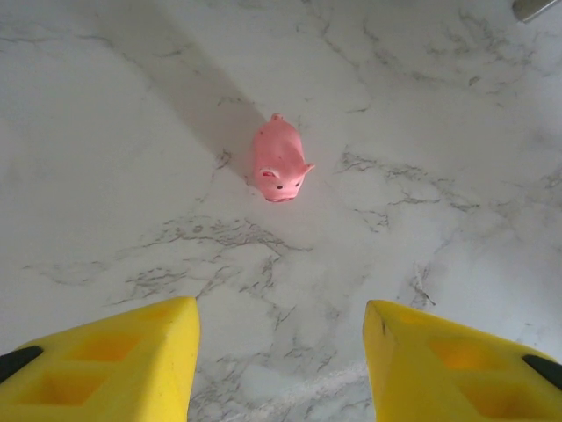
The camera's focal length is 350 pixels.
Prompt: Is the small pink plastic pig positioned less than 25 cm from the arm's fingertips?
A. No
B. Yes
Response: B.

